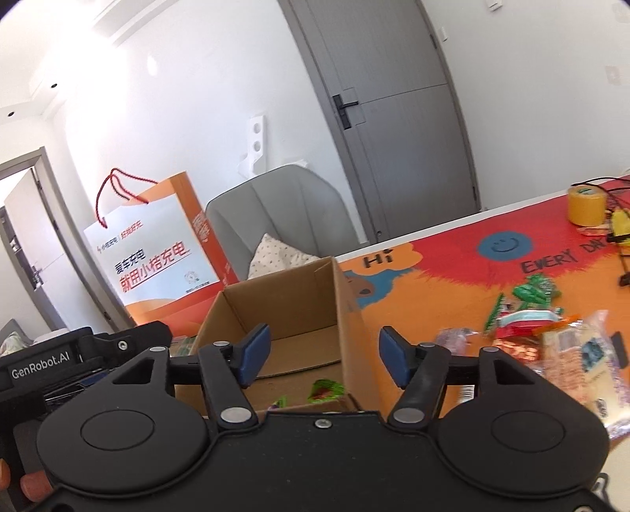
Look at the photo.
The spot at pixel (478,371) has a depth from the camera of 2.9 in.
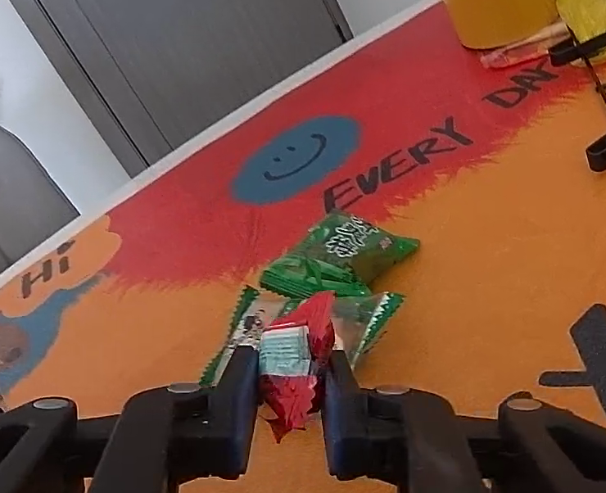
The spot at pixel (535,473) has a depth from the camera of 3.0 in.
